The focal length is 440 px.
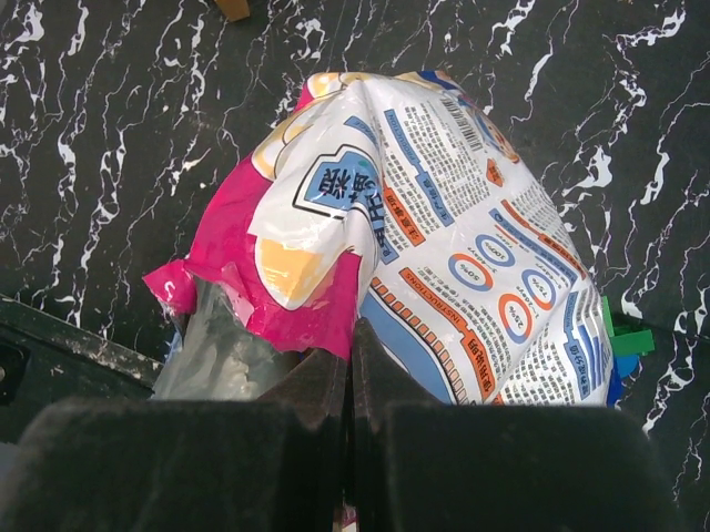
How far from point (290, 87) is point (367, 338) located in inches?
15.20

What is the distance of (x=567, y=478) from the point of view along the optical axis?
30mm

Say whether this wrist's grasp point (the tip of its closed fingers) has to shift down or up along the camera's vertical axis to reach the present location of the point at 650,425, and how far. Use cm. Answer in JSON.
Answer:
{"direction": "down", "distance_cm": 13.3}

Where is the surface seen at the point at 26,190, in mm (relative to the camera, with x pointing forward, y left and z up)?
(474, 363, 89)

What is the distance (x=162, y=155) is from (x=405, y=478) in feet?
1.617

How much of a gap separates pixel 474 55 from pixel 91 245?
44.6 cm

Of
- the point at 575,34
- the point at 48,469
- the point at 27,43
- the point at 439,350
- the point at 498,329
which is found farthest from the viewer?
the point at 27,43

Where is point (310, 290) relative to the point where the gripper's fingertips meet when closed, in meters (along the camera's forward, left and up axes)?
(0.003, 0.014, 0.013)

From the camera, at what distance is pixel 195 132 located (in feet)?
1.484

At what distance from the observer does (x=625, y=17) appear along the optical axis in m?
0.408

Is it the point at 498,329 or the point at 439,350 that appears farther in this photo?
the point at 498,329

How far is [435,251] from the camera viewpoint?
213 millimetres

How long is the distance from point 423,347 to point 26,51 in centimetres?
54.8

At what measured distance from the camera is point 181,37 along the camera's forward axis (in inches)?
17.67

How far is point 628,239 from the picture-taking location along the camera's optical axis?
0.417 meters

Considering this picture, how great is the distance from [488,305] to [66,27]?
20.79 inches

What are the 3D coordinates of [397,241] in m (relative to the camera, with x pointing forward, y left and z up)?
(0.203, -0.020, 0.014)

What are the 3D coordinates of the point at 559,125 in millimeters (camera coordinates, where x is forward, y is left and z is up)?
(418, -198, 140)

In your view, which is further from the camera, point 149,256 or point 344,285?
point 149,256

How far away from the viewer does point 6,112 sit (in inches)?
18.55

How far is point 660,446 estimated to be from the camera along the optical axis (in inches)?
16.69

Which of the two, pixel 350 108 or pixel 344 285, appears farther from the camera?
pixel 350 108

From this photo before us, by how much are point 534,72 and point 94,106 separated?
1.493ft

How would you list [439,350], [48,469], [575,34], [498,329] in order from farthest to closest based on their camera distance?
[575,34]
[498,329]
[439,350]
[48,469]

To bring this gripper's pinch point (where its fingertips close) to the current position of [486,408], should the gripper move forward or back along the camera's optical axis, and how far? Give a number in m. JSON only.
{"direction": "back", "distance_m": 0.115}

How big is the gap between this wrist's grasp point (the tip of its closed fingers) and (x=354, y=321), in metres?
0.012

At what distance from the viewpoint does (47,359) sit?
0.486 metres
